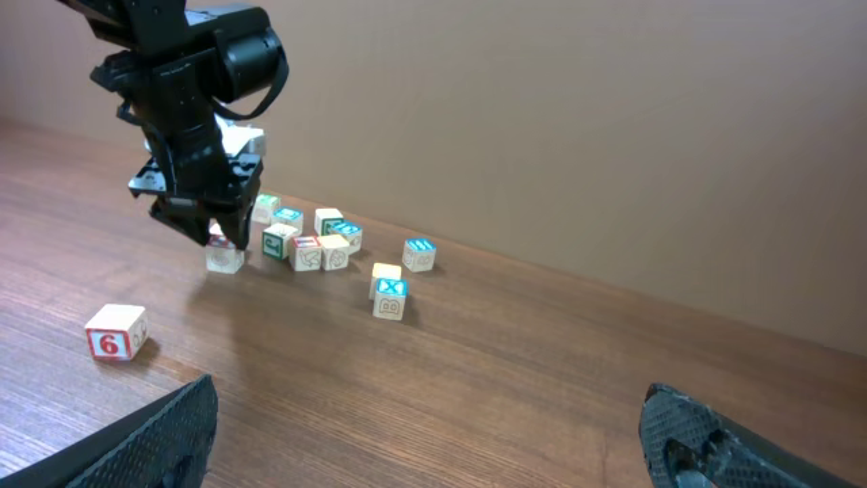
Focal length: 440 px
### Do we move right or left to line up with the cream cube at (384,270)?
Left.

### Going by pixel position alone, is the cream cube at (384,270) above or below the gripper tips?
Above.

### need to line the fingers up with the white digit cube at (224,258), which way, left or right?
Left.

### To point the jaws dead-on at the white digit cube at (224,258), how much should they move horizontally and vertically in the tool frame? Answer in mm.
220 millimeters to the left, 136 millimeters down.

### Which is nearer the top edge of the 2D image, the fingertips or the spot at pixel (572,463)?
The fingertips.

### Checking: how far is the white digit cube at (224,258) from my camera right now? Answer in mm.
464 millimeters.

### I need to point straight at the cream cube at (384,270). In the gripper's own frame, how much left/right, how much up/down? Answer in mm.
51 millimeters to the left, 153 millimeters down.

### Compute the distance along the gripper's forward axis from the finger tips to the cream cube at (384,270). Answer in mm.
347 millimeters.

